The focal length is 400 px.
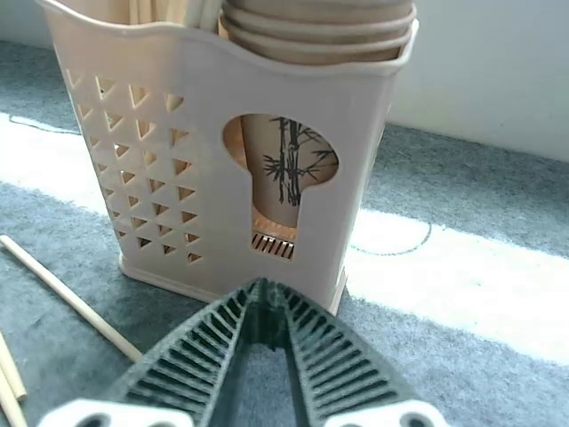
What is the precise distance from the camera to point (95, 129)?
184mm

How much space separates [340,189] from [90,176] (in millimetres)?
241

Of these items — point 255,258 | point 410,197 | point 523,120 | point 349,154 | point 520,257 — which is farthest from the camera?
point 523,120

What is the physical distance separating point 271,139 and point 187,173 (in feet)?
0.156

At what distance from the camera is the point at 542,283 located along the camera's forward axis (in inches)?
10.98

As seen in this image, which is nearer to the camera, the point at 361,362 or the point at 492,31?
the point at 361,362

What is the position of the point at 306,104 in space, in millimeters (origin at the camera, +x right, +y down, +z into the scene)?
(4, -39, 141)

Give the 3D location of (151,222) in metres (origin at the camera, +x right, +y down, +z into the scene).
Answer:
(-0.077, 0.005, 0.215)

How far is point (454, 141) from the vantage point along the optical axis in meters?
0.424

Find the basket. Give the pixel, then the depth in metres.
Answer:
(213, 151), 0.169 metres

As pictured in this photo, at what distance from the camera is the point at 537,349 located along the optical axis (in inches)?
9.35

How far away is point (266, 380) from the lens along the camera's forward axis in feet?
0.681

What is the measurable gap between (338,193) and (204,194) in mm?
64

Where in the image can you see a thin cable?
[390,254]

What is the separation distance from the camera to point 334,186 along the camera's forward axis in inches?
6.37

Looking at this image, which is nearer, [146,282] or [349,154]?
[349,154]

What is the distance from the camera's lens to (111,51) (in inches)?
6.02

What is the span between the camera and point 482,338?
0.787 feet

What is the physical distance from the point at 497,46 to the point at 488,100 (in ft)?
0.169

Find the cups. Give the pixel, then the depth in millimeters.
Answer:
[320,27], 125 millimeters
